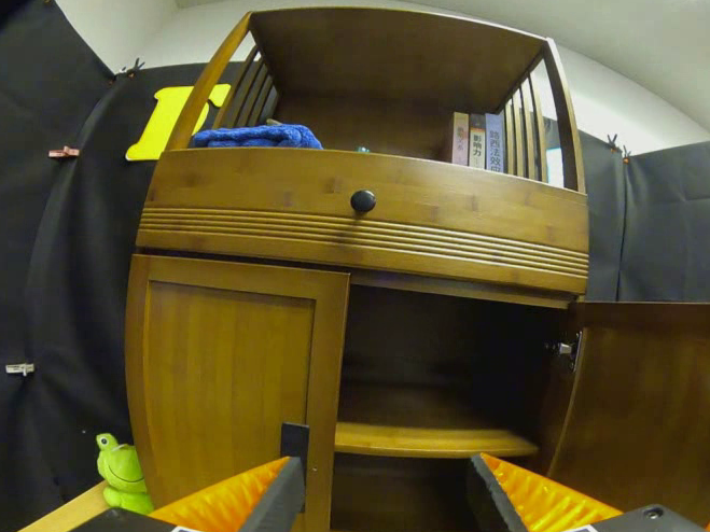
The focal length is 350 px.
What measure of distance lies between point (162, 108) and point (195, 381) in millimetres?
982

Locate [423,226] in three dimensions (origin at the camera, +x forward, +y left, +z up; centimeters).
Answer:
(37.4, -7.6, 5.0)

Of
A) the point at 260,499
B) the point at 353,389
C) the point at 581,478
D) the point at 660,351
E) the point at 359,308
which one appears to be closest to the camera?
the point at 260,499

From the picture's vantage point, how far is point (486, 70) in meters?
0.608

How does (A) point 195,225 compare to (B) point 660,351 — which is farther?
(A) point 195,225

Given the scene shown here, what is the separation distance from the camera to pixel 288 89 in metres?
0.805

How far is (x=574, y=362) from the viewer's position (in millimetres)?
318

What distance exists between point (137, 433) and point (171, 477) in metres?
0.088

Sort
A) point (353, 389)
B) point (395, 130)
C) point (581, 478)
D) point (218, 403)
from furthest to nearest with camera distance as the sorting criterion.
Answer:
point (395, 130), point (353, 389), point (218, 403), point (581, 478)

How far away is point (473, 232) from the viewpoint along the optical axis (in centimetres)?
37.0

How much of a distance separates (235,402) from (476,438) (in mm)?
309

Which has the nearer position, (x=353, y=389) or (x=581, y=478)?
(x=581, y=478)

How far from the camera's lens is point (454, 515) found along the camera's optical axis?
0.488m

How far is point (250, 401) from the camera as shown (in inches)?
14.28

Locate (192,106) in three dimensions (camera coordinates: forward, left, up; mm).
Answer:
(438, 254, 285)

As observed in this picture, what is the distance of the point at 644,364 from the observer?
0.707 ft

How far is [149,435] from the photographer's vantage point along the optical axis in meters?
0.352

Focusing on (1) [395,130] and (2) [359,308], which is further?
(1) [395,130]

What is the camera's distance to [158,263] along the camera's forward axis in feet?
1.236

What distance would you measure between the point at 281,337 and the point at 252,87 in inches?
24.15

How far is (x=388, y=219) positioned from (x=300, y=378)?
8.88 inches

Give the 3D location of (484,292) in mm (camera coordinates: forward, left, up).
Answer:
(366, -145, -32)

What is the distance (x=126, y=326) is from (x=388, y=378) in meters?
0.515
